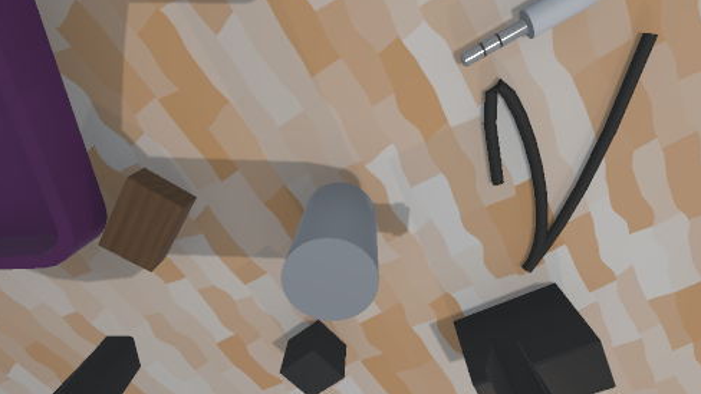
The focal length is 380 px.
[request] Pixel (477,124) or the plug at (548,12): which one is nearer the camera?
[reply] The plug at (548,12).
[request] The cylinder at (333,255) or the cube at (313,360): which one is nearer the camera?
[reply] The cylinder.
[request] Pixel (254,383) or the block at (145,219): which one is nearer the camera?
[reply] The block at (145,219).
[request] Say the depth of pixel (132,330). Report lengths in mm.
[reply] 248 millimeters.
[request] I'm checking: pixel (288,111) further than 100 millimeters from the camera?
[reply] Yes.
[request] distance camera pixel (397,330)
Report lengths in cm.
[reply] 23.9 centimeters.
